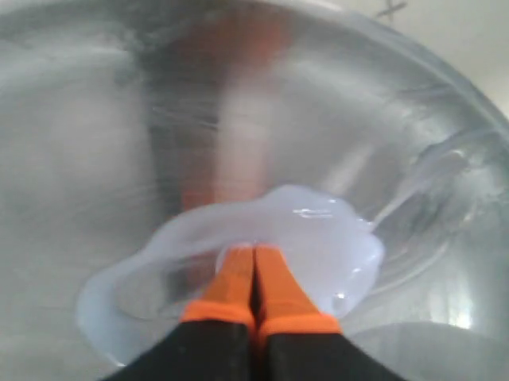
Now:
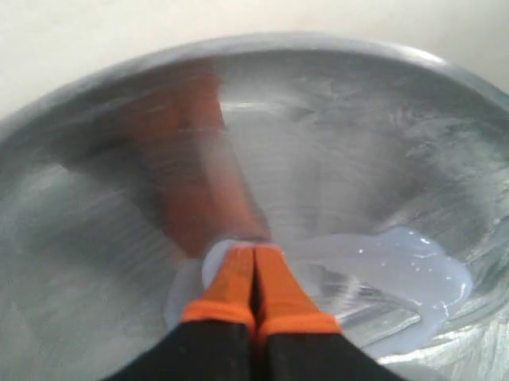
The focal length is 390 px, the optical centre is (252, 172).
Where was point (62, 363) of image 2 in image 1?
out of view
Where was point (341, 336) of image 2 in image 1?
on the gripper
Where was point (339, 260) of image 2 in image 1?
[223, 233]
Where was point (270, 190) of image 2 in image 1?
[114, 168]
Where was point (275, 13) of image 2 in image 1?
out of view
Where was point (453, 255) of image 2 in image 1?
[362, 208]
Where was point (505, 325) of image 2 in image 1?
[452, 279]
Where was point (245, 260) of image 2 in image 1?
on the gripper
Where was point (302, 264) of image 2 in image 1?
[180, 243]
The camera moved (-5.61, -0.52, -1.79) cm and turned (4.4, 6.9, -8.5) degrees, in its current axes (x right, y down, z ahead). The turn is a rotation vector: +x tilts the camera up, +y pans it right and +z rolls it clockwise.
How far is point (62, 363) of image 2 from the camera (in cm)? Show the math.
Match in image 1: out of view, so can't triangulate
Estimated depth ≈ 11.9 cm
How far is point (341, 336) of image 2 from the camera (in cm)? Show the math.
Match in image 1: it moves with the camera, so can't triangulate
Estimated depth ≈ 7.5 cm
